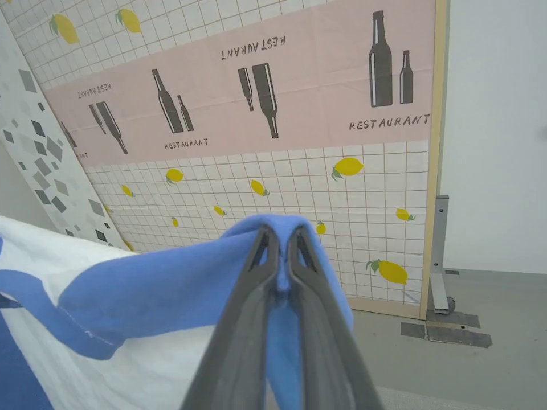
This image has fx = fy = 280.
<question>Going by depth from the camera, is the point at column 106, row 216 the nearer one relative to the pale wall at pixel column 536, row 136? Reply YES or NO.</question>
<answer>NO</answer>
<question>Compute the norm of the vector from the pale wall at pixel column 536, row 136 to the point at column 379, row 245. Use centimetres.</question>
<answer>I get 48.1cm.</answer>
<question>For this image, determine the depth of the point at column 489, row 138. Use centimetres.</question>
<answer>It's 73.4cm away.</answer>
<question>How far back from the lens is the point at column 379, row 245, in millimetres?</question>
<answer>About 807mm from the camera.</answer>
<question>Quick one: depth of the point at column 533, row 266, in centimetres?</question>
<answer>Close to 86.4cm.</answer>
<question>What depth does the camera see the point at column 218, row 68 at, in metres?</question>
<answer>Around 0.717m.</answer>
